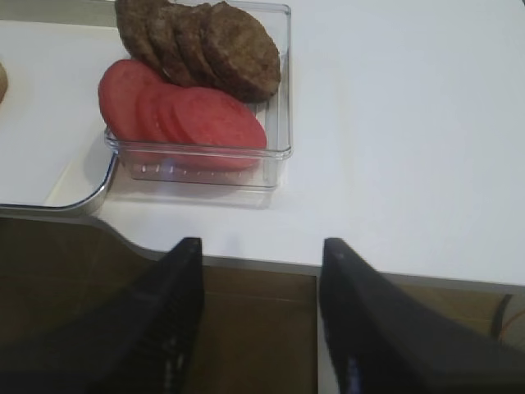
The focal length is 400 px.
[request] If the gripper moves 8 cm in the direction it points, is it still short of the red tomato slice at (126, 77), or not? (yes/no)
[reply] Yes.
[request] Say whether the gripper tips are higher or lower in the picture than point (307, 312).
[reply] The gripper tips are higher in the picture.
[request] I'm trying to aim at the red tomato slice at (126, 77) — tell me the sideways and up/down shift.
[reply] The horizontal and vertical correction to target the red tomato slice at (126, 77) is 10.2 cm to the left and 3.1 cm up.
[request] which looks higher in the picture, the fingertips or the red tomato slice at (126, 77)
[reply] The red tomato slice at (126, 77) is higher in the picture.
